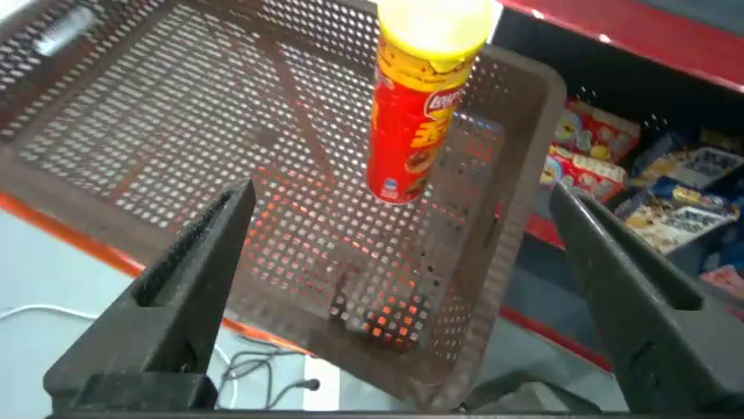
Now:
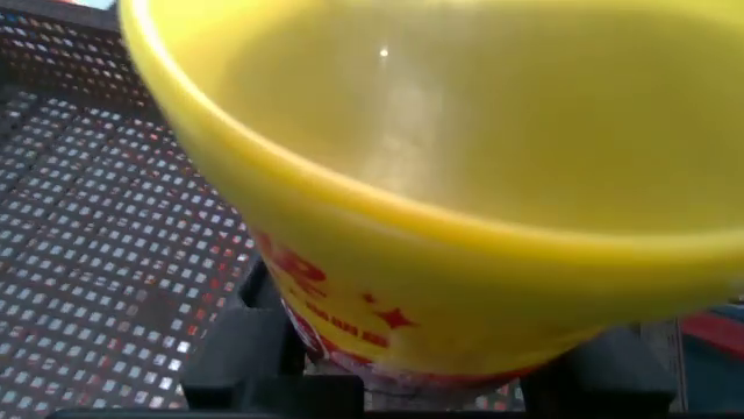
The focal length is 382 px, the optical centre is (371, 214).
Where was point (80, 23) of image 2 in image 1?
out of view
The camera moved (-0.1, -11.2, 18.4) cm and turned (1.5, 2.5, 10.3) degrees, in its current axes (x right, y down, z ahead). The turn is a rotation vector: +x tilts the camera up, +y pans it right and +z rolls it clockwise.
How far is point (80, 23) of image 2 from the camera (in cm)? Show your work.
Same point in image 1: out of view, so can't triangulate
Estimated depth ≈ 25.2 cm
